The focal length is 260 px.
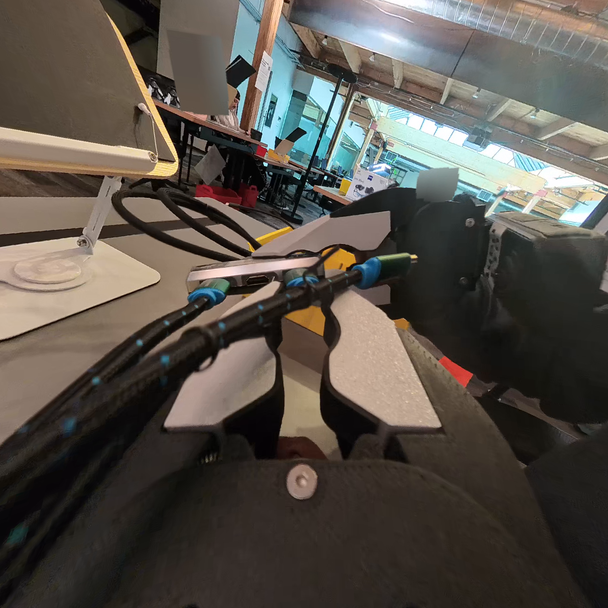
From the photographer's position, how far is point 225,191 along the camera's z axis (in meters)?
2.93

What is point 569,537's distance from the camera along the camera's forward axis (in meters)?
0.19

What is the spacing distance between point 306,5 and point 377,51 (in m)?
1.22

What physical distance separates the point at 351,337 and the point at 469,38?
4.82 metres

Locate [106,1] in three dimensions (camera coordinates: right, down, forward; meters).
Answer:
(-3.818, -5.867, 4.936)

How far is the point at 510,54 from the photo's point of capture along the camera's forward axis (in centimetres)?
296.7

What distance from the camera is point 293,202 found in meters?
4.93

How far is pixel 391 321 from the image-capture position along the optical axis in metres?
0.10

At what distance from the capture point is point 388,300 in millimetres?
193

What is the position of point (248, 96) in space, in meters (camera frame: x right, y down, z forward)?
(-0.858, -3.216, 3.947)

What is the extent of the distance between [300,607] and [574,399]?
0.42 metres

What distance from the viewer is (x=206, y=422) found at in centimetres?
6.3

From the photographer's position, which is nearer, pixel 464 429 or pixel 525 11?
pixel 464 429

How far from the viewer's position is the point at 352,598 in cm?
3.7

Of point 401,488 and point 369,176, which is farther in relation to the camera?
point 369,176

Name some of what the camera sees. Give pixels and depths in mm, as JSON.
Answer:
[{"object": "switch", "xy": [253, 268], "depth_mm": 152}, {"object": "white stand", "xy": [74, 279], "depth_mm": 339}, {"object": "yellow bin", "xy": [305, 317], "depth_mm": 438}, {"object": "grey table", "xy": [64, 345], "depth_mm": 267}]

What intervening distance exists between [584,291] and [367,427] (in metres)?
0.10

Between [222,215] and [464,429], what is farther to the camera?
[222,215]
